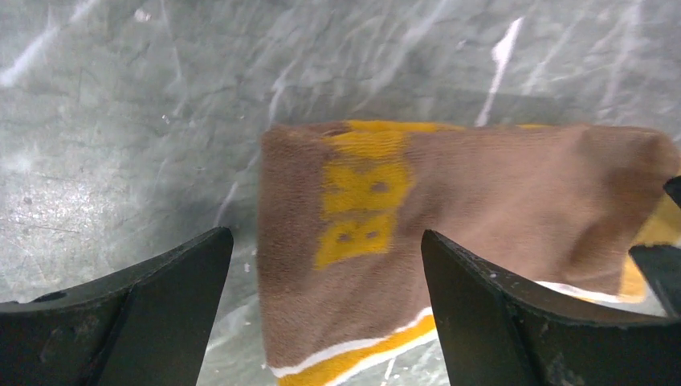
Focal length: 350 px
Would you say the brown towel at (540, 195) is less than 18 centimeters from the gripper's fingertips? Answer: yep
